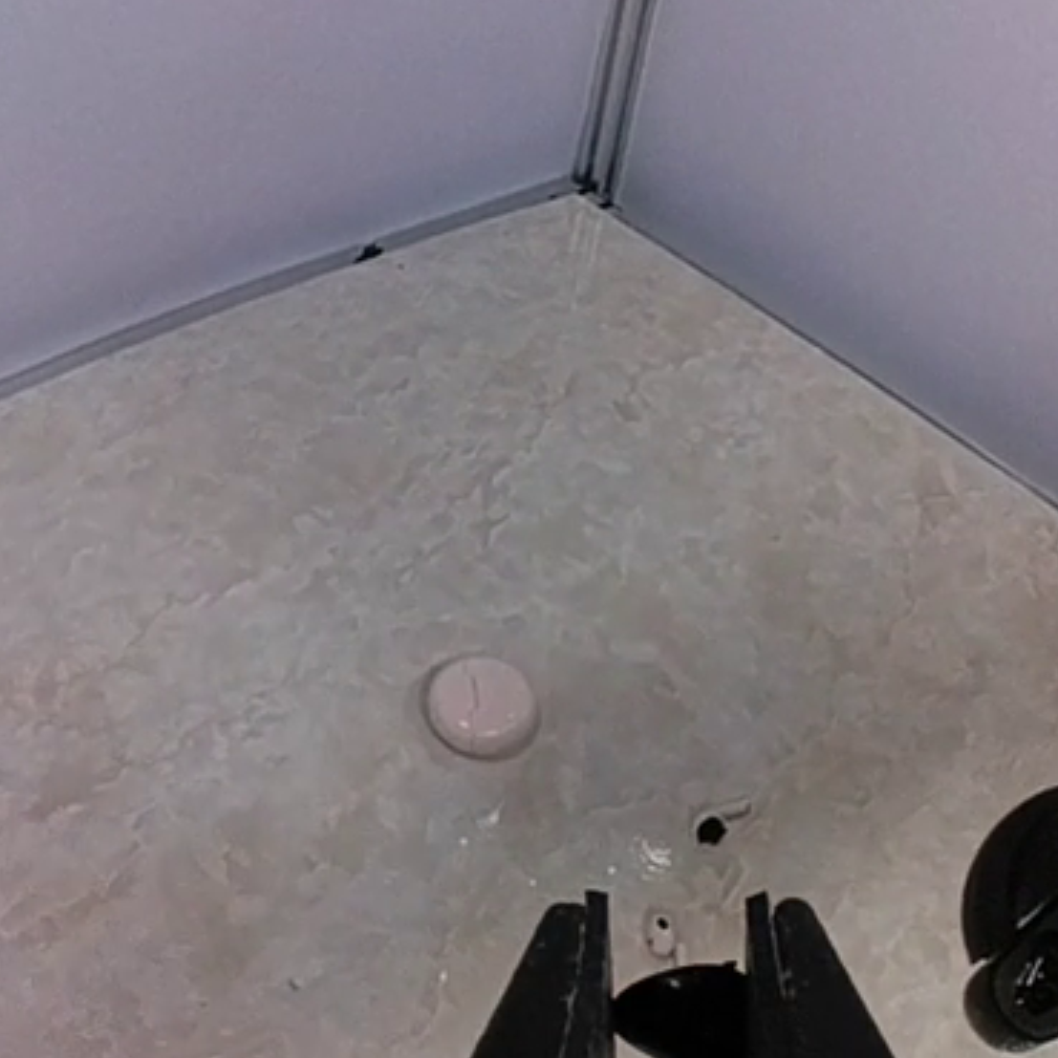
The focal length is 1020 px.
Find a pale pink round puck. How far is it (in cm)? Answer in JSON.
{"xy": [477, 698], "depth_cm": 44.6}
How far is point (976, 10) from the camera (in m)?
0.639
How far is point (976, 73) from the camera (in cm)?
66.0
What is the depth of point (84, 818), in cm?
36.4
